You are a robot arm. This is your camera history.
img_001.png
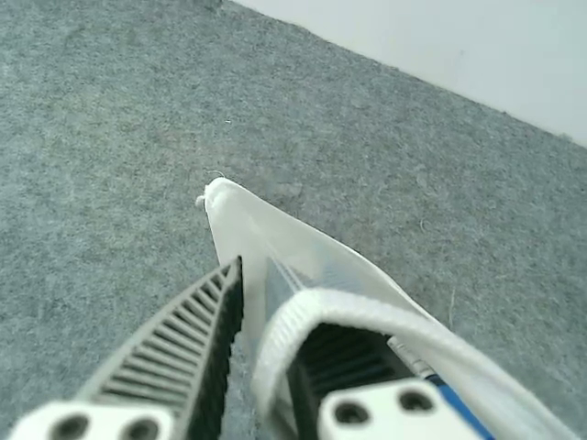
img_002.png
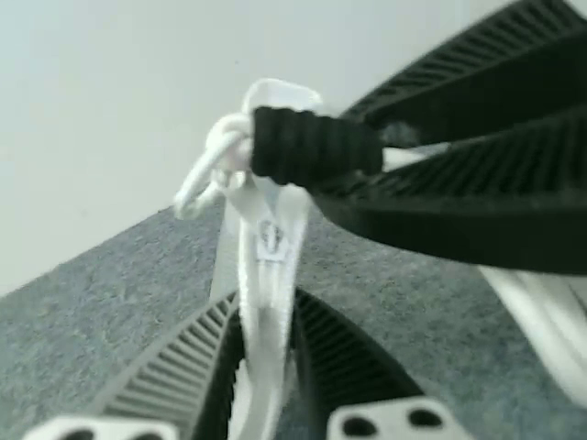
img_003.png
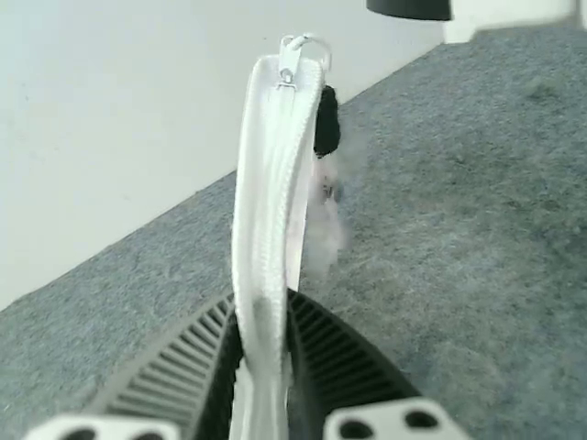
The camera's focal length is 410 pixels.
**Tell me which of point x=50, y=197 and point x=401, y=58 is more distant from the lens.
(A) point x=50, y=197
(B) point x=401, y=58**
B

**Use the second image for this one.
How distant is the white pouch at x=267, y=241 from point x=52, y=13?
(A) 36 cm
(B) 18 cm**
A

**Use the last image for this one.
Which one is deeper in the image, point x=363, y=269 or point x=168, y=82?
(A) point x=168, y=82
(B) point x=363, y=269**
A

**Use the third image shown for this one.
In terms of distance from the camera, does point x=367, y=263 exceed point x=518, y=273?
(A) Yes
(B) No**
A

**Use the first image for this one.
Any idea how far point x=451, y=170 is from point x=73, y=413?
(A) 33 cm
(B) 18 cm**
A

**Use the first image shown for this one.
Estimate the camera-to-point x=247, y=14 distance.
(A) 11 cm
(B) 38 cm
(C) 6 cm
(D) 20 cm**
B

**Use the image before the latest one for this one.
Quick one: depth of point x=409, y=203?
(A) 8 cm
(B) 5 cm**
A

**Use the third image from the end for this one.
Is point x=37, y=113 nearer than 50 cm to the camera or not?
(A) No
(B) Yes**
B

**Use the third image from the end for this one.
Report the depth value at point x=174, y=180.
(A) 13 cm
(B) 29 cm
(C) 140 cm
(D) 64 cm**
B

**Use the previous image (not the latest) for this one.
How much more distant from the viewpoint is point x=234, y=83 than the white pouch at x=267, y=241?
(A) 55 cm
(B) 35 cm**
B

